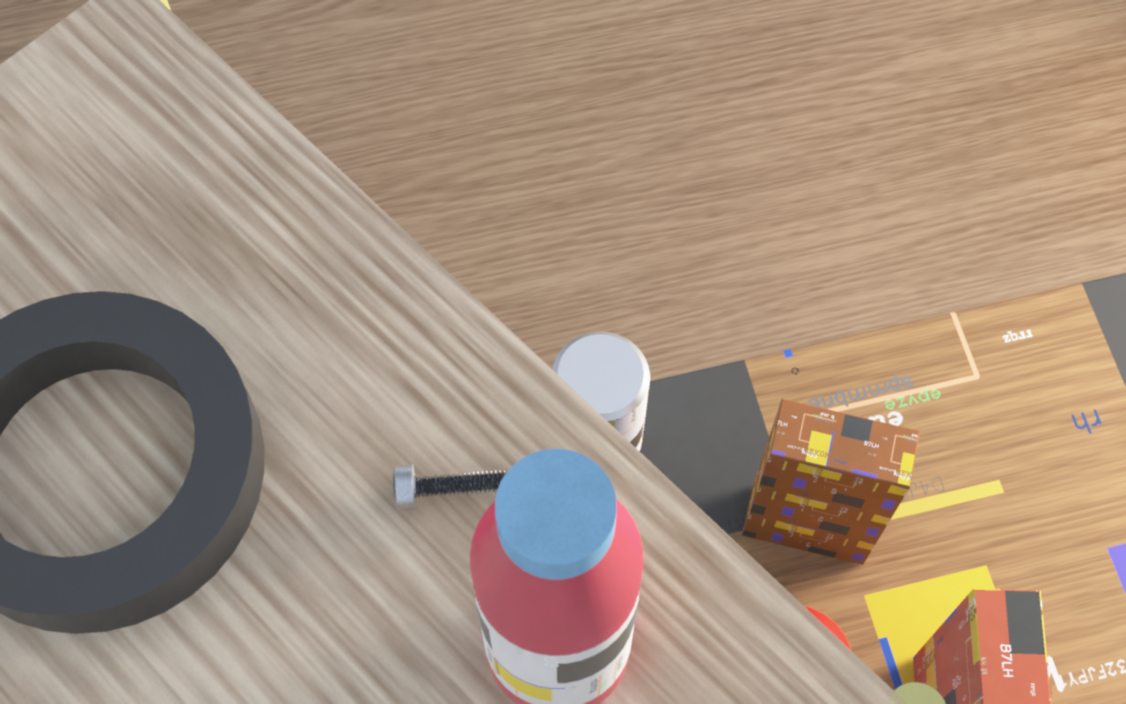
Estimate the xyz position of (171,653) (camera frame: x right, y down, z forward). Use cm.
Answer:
(-12.9, 9.9, 51.9)

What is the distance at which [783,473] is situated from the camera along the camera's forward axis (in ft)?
3.317

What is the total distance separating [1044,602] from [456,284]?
698 mm

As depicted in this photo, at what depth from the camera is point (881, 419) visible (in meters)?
1.180

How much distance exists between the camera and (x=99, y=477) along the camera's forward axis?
1.785 feet

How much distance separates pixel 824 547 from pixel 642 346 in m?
0.802

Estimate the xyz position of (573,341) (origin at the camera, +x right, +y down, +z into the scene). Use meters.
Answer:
(0.007, -0.007, 1.074)

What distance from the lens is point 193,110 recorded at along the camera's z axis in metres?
0.604

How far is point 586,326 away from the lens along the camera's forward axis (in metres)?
1.915

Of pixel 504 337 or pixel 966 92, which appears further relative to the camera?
pixel 966 92

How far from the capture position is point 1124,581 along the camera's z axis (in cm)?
112.9

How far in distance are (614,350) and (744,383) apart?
0.162 metres

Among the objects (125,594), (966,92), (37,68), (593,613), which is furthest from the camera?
(966,92)

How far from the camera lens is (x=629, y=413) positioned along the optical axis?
3.461 ft

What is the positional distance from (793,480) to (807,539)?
10.8 cm

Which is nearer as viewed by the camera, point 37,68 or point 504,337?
point 504,337

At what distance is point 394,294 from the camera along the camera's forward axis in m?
0.572
